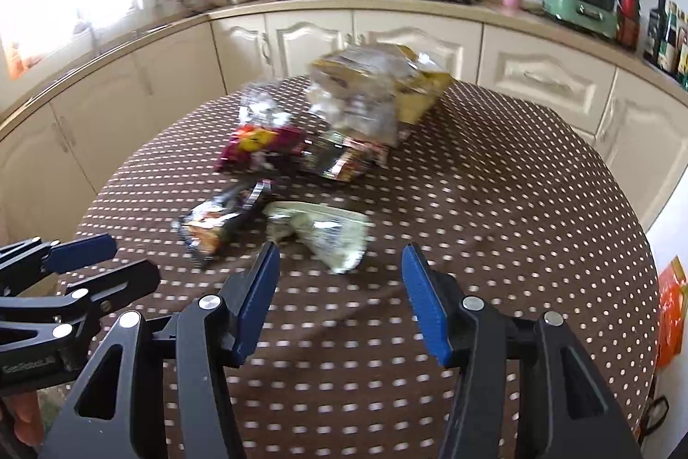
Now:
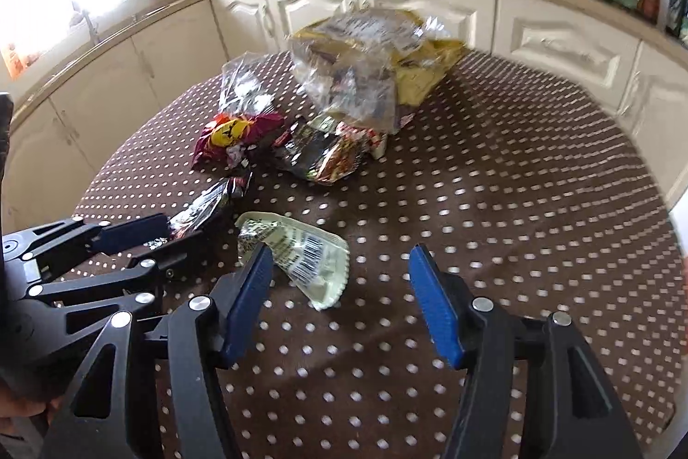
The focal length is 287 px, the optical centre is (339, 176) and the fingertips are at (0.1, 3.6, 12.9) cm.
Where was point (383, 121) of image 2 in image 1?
[385, 136]
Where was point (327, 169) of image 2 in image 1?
[341, 171]
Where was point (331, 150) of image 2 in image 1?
[341, 157]
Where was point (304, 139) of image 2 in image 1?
[319, 148]
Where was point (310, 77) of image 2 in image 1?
[325, 99]
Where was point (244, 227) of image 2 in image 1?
[272, 212]
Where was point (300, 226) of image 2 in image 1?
[324, 210]
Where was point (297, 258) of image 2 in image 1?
[320, 235]
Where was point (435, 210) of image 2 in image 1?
[427, 204]
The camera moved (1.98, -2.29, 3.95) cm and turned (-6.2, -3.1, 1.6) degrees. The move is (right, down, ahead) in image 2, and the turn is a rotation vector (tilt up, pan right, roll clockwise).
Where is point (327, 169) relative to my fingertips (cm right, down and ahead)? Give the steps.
Match in image 1: (341, 171)
Lens distortion: small
Corrected for the turn = (341, 171) rotated by (6.2, 3.1, -1.6) degrees = (356, 139)
Parallax in y = 139 - 169 = -30 px
Pixels from centre = 139 - 176 = -37 px
Depth = (focal length * move down - pixels from centre * move ahead) / parallax = (287 * (-2.29) - (-37) * 3.95) / (-30) = (-657.23 - (-146.15)) / (-30) = -511.08 / (-30) = 17.0 cm
Right of the camera = (x - centre x) * depth / focal length = (327 - 339) * 17.0 / 287 = -0.7 cm
Down from the camera = (y - centre y) * depth / focal length = (169 - 176) * 17.0 / 287 = -0.4 cm
From the fingertips = (right, down, depth) - fingertips = (-0.7, -0.4, 17.0) - (0.1, 3.6, 12.9) = (-0.8, -4.0, 4.1) cm
Between the fingers? no
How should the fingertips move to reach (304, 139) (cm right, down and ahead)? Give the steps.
Match in image 1: (319, 148)
Lens distortion: small
Corrected for the turn = (319, 148) rotated by (6.2, 3.1, -1.6) degrees = (333, 117)
Parallax in x = 333 - 304 = 29 px
Pixels from centre = 333 - 339 = -6 px
Depth = (focal length * move right - pixels from centre * move ahead) / parallax = (287 * 1.98 - (-6) * 3.95) / 29 = (568.26 - (-23.7)) / 29 = 591.96 / 29 = 20.4 cm
Right of the camera = (x - centre x) * depth / focal length = (304 - 339) * 20.4 / 287 = -2.5 cm
Down from the camera = (y - centre y) * depth / focal length = (139 - 176) * 20.4 / 287 = -2.6 cm
From the fingertips = (right, down, depth) - fingertips = (-2.5, -2.6, 20.4) - (0.1, 3.6, 12.9) = (-2.6, -6.2, 7.5) cm
Between the fingers? no
